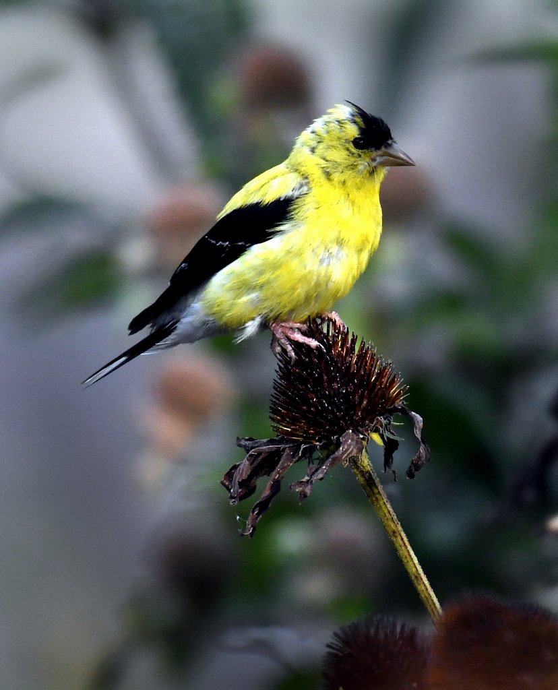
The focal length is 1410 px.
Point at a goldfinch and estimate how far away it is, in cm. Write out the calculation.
Location: (280, 242)
Edge pixels: (86, 383), (392, 138)
Apparent size = sqrt((392 - 86)^2 + (383 - 138)^2) = 392 px
Real size: about 12.9 cm
Distance from the camera = focal length * real size / apparent size = 1410 * 12.9 / 392 = 46.4 cm
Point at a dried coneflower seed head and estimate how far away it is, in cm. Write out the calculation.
Location: (323, 414)
Edge pixels: (236, 501), (379, 356)
Apparent size = sqrt((379 - 236)^2 + (501 - 356)^2) = 204 px
Real size: about 5.4 cm
Distance from the camera = focal length * real size / apparent size = 1410 * 5.4 / 204 = 37.3 cm
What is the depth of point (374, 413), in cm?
36.7
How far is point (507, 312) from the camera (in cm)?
56.2
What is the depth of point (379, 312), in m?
0.583
